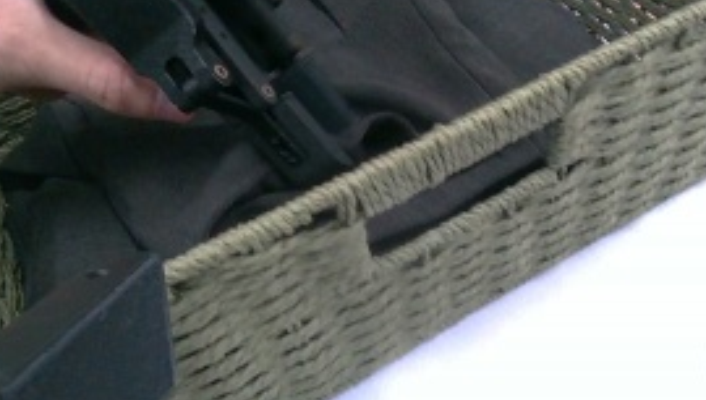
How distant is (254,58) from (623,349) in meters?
0.202

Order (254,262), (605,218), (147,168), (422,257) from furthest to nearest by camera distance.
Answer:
(147,168) → (605,218) → (422,257) → (254,262)

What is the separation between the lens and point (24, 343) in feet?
0.213

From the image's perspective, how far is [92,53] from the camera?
0.224 metres

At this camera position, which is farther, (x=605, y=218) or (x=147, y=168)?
(x=147, y=168)

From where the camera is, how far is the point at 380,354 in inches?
9.26

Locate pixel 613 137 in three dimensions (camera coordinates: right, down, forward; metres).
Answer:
(0.102, -0.025, 0.218)

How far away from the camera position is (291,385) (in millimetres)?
218

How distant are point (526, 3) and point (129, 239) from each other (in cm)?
24.6

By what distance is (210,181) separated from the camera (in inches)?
10.80

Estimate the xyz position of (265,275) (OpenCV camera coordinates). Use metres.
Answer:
(-0.026, 0.023, 0.169)

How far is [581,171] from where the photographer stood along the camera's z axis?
225mm

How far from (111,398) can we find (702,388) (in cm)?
24.0

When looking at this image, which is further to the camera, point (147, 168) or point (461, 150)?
point (147, 168)

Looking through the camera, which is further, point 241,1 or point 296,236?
point 241,1

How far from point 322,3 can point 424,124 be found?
12.2 cm

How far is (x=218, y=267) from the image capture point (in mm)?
159

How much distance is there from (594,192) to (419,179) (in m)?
0.105

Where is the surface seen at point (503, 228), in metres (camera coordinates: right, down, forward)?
(0.060, 0.012, 0.222)

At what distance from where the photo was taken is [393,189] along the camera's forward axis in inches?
6.83

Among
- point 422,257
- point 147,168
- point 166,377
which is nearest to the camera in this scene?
point 166,377

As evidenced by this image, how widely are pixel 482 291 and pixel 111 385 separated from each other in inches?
7.75

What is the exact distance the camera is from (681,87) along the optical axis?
0.221 metres
